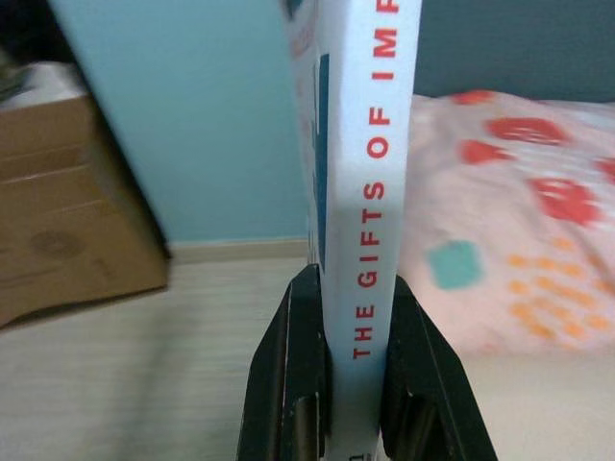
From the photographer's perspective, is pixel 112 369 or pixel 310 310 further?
pixel 112 369

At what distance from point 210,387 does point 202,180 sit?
0.430 m

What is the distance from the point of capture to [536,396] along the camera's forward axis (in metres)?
0.373

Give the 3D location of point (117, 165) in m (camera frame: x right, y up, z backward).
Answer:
(-0.367, 0.120, -0.753)

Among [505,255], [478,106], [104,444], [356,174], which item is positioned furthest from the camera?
[104,444]

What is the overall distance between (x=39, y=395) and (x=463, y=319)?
868 mm

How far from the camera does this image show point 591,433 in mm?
351

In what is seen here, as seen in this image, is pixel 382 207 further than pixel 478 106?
No

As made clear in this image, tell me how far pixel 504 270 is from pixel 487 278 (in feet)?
0.057

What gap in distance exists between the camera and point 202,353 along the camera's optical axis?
0.847 m

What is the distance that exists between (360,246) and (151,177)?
0.810 m

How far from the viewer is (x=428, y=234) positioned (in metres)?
0.409

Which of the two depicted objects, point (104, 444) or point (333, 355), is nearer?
point (333, 355)

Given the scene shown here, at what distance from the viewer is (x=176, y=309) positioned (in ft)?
2.971

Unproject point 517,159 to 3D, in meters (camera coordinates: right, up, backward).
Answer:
(0.228, 0.074, -0.427)

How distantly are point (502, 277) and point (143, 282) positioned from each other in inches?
29.94

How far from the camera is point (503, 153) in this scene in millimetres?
434

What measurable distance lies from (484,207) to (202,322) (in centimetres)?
68.4

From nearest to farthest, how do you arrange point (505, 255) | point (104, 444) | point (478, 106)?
1. point (505, 255)
2. point (478, 106)
3. point (104, 444)

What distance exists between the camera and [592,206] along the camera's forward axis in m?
0.386

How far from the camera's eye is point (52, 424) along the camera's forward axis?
794mm

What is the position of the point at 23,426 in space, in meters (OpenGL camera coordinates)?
(-0.571, -0.399, -0.793)

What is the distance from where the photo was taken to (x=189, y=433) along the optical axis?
0.783m
